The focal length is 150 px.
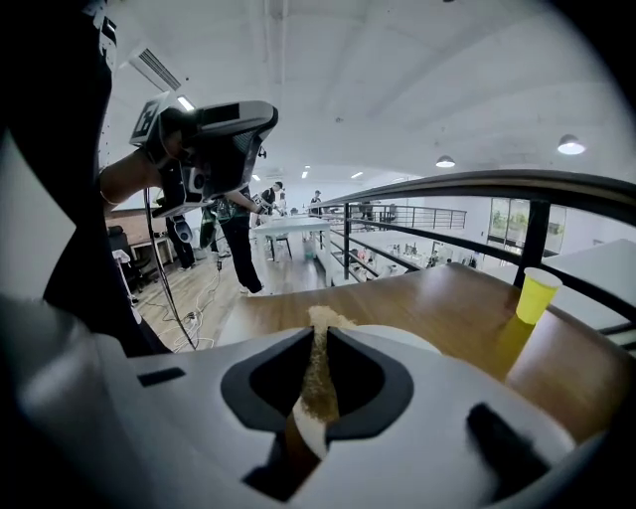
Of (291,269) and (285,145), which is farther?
(285,145)

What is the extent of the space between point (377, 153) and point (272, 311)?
519.3cm

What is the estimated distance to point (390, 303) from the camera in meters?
0.241

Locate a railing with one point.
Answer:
(478, 185)

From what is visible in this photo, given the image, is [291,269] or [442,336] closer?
[442,336]

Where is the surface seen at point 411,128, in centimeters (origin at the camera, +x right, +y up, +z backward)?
(284.0, 392.9, -342.0)

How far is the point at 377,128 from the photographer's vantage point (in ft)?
11.367

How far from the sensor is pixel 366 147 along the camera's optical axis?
3.797 meters

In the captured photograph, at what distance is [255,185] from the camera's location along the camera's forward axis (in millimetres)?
6231

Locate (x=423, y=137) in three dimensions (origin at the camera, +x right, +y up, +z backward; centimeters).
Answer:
(338.2, 384.0, -359.0)

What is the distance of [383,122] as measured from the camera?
10.989 feet

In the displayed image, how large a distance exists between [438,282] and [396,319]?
0.584ft

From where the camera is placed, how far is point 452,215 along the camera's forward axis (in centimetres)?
529.7

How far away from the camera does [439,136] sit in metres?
3.357

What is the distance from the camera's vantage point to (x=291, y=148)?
361.2 centimetres

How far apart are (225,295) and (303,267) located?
52.12 inches

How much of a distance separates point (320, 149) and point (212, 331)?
4.634 metres

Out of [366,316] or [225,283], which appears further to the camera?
[225,283]
